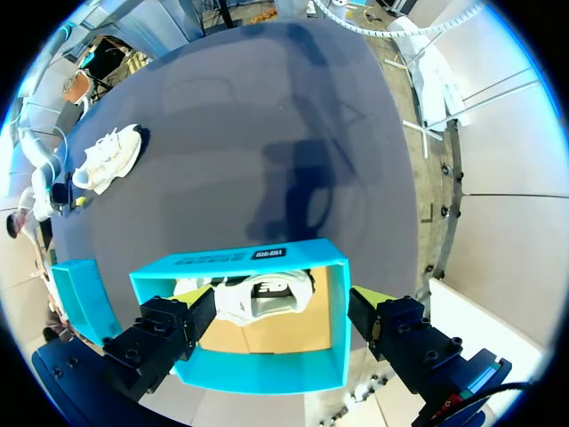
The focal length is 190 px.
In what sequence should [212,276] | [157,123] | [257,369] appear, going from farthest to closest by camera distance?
[157,123], [257,369], [212,276]

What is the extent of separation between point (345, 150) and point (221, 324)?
0.49 meters

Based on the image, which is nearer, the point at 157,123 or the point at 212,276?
the point at 212,276

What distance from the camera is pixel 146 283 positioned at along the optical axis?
11.06 inches

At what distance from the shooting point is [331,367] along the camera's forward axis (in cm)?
31.6

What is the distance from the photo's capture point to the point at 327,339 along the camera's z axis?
15.16 inches

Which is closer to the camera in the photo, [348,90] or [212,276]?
[212,276]

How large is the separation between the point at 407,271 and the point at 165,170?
2.071 ft

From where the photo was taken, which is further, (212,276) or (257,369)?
(257,369)

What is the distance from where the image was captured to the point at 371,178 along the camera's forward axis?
36.1 cm

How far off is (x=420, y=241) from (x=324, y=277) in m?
1.19

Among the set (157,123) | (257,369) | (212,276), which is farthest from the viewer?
(157,123)

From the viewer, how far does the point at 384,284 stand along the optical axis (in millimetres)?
377

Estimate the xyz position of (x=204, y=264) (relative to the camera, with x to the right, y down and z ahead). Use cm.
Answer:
(-13.0, 7.7, 28.4)

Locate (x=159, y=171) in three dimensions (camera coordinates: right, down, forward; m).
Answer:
(-0.299, -0.112, 0.374)

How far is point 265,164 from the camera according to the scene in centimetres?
36.6

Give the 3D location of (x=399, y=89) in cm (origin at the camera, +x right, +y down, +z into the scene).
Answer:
(92.4, -101.7, 101.7)

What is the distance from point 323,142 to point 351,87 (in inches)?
6.80

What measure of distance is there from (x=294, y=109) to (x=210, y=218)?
29.3cm

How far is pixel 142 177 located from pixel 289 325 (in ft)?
1.69

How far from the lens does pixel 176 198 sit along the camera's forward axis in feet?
1.24

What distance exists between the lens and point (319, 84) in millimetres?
347

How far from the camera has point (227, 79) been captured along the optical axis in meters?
0.35
